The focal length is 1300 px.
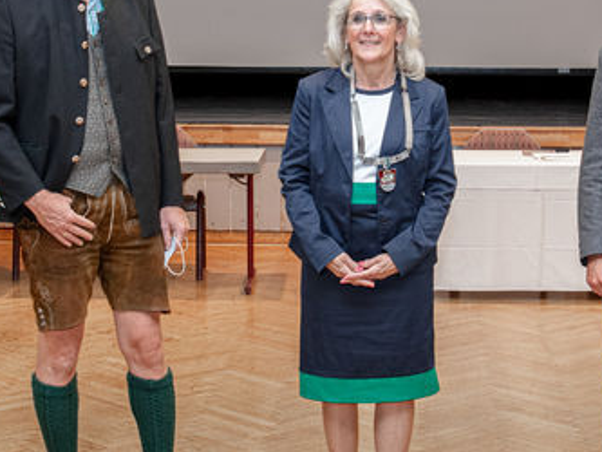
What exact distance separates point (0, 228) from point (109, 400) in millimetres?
3158

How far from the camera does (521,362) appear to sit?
5071mm

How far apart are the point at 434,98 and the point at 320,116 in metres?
0.29

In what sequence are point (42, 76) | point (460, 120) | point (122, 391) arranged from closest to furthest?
point (42, 76), point (122, 391), point (460, 120)

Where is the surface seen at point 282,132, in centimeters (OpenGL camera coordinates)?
(-10, 53, -732)

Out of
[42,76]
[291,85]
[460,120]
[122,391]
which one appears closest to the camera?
[42,76]

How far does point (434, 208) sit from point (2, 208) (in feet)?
3.43

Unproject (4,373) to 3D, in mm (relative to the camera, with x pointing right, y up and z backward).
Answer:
(-1104, -547, -4930)

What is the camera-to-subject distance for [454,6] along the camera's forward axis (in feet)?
29.8

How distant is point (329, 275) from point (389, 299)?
0.16m

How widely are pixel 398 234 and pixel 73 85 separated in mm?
856

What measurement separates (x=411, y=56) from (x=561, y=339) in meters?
2.57

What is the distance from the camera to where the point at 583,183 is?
314 centimetres

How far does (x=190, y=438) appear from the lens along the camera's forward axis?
13.8ft

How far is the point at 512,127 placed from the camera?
7.23 meters

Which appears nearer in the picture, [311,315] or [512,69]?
[311,315]

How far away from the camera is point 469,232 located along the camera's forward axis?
20.0 feet

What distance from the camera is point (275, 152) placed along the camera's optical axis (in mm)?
7321

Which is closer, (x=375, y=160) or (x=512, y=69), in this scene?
(x=375, y=160)

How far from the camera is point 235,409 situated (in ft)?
14.7

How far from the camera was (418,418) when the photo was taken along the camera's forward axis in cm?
437

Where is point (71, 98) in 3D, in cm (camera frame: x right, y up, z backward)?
(-55, 31, -312)

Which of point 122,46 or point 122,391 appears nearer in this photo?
point 122,46
